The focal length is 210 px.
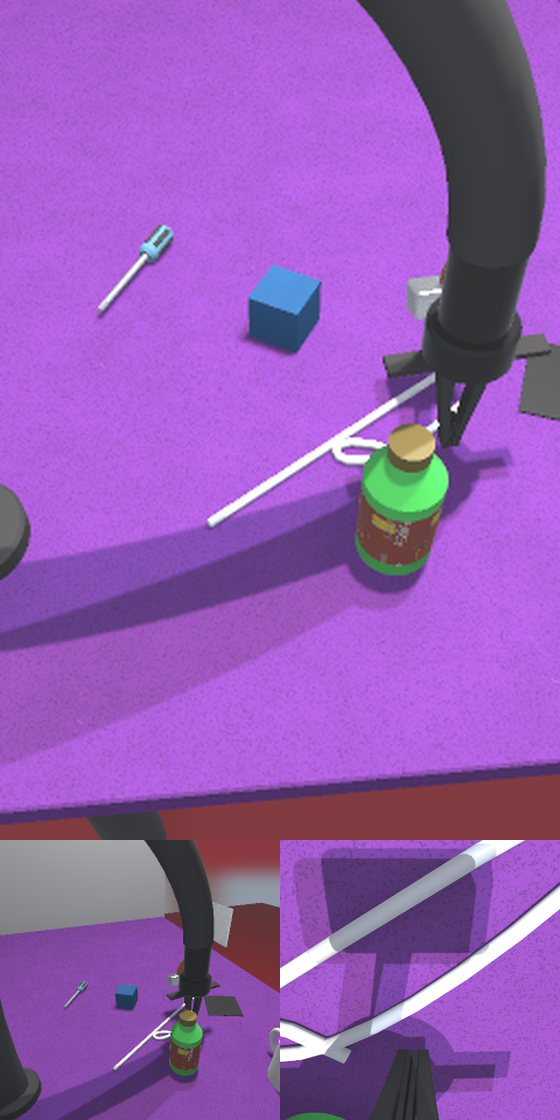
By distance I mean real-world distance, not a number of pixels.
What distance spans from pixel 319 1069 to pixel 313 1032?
0.081 feet

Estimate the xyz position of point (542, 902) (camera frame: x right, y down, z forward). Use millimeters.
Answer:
(46, -29, 75)

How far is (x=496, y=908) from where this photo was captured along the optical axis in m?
0.081

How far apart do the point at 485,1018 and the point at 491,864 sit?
6.6 cm

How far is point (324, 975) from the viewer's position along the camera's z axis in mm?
94

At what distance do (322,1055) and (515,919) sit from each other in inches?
4.50

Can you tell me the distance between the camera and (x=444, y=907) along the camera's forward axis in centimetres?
8.2

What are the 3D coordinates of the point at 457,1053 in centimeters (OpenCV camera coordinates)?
(2.0, 3.9, 10.8)

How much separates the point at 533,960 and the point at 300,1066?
0.129 meters

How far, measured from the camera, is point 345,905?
8.3cm

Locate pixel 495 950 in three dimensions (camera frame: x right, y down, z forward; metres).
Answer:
(0.030, -0.011, 0.080)

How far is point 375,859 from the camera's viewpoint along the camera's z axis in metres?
0.077

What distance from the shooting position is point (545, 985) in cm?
9.2

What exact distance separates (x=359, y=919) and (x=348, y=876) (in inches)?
0.66

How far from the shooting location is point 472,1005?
0.097 m

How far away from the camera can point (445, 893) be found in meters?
0.080

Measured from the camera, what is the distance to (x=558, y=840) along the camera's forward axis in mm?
72

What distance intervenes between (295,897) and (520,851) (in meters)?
0.086
